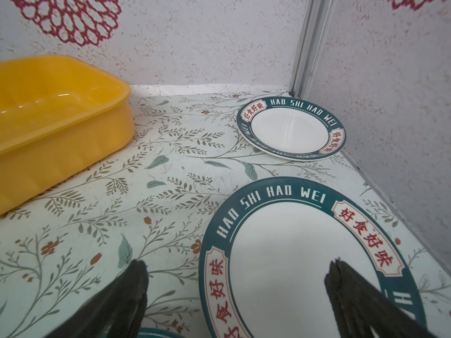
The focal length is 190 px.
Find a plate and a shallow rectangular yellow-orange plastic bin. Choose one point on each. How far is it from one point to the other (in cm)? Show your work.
Plate: pixel (285, 224), depth ≈ 20.5 cm
Shallow rectangular yellow-orange plastic bin: pixel (37, 142), depth ≈ 17.6 cm
Difference in the image plane ≈ 25.1 cm
Depth difference = 20.5 - 17.6 = 2.9 cm
Straight-line distance = sqrt(difference in the image plane^2 + depth difference^2) = sqrt(25.1^2 + 2.9^2) = 25.3 cm
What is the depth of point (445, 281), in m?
0.177
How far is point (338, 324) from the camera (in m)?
0.089
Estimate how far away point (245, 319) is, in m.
0.144
